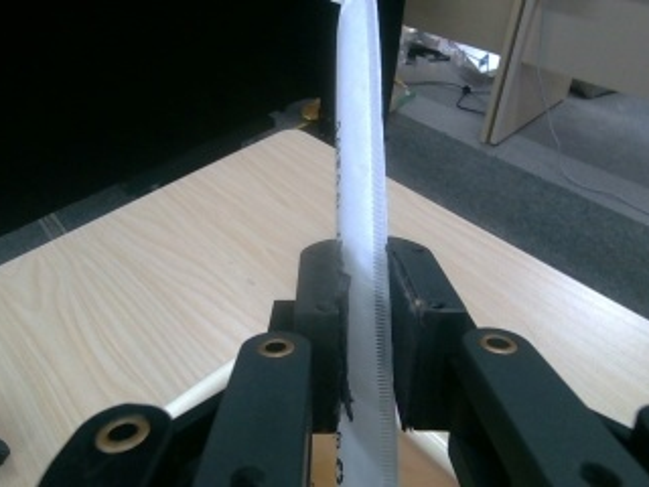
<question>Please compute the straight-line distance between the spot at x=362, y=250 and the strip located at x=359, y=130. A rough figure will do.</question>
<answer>approximately 4 centimetres</answer>
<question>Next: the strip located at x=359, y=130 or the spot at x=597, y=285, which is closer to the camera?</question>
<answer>the strip located at x=359, y=130</answer>
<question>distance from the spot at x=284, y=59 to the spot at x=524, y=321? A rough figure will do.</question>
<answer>approximately 86 centimetres</answer>
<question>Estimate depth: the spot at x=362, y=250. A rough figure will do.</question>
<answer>approximately 10 centimetres</answer>
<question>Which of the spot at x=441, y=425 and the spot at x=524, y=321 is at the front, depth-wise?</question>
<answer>the spot at x=441, y=425</answer>
